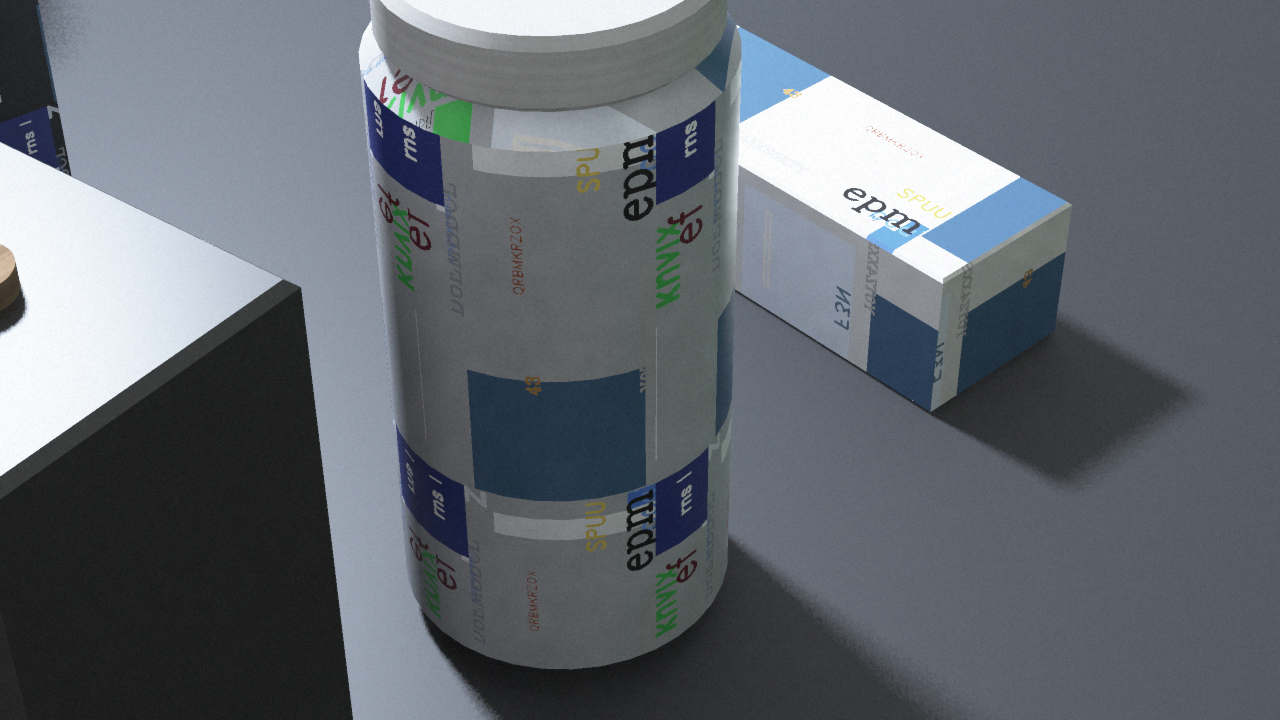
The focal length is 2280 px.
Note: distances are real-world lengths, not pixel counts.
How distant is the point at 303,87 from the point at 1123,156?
9.19 inches

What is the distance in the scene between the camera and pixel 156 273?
1.255ft

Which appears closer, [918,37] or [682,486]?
[682,486]

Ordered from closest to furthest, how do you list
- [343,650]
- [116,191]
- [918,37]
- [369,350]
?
[343,650]
[369,350]
[116,191]
[918,37]

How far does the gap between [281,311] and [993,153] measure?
0.300 m

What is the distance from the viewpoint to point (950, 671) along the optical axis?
478 millimetres

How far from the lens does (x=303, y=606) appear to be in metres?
0.420

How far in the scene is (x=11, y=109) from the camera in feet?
1.530

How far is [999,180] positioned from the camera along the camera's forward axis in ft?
1.805

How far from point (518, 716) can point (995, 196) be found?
0.572 ft

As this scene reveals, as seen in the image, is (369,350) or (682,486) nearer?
(682,486)

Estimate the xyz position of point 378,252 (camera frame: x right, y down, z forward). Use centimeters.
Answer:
(-5.0, -2.1, 43.7)

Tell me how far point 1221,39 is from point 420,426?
0.334 metres

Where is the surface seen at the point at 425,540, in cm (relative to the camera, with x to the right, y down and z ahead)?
(-4.4, 3.7, 46.7)

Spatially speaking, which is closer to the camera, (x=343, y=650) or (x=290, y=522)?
(x=290, y=522)

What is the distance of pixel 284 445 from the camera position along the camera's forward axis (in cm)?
39.6

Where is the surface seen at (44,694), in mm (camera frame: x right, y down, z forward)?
(-96, 54, 368)

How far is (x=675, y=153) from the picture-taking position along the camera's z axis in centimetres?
40.1

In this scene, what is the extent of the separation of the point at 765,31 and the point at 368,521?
0.236m

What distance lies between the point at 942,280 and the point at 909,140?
57mm

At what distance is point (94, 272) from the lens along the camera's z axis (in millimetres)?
383

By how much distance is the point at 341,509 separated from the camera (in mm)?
518

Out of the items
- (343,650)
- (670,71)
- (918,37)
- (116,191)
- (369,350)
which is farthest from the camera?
(918,37)
